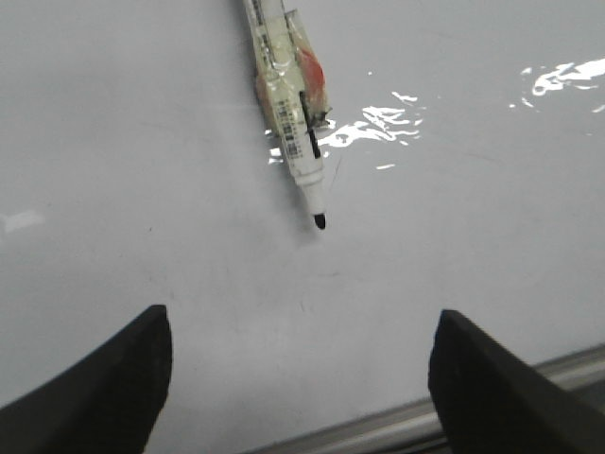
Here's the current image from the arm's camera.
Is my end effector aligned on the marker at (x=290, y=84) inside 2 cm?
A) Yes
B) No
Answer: B)
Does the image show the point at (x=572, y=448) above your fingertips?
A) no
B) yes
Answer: A)
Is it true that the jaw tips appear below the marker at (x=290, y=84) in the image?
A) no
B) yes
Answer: B)
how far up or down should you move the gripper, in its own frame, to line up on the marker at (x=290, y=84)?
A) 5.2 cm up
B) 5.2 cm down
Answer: A)
